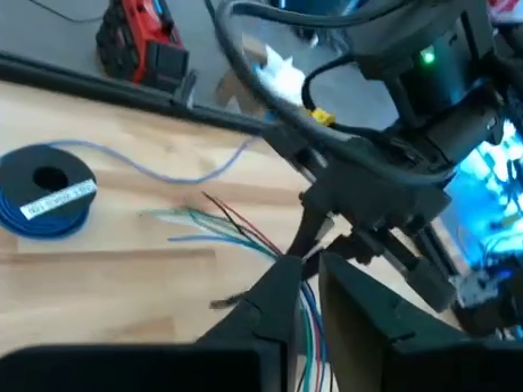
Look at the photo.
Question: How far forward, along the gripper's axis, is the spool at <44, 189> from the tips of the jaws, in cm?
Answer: I'd say 17.5 cm.

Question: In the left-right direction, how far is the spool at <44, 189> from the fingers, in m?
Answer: Just about 0.195 m left.

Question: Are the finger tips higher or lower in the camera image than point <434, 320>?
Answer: The finger tips are higher in the camera image.

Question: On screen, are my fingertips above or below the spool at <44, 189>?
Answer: The fingertips appear below the spool at <44, 189> in the image.

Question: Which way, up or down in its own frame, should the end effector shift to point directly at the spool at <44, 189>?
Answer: Shift down.

